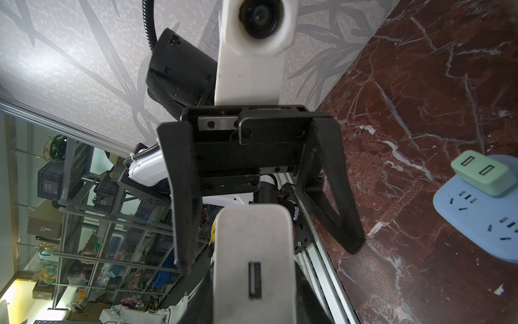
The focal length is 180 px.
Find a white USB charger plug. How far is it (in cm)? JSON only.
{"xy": [252, 238], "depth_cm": 7.3}
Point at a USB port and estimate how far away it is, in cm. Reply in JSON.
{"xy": [255, 280], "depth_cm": 7.1}
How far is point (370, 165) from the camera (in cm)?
39.0
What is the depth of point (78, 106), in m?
0.592
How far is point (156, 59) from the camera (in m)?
0.167
